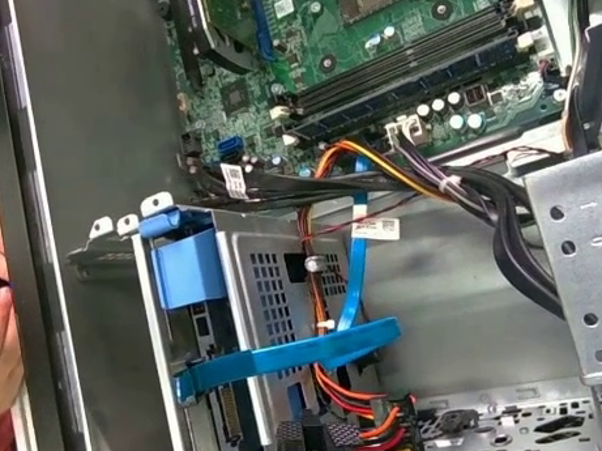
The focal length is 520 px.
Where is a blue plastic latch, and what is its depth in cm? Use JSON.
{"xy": [187, 263], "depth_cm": 21.2}
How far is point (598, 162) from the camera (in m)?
0.14
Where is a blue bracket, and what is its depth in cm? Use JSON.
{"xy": [361, 339], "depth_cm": 17.1}
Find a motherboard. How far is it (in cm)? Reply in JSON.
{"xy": [315, 37], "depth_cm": 34.2}
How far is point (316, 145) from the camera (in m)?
0.34
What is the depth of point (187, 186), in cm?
37.3
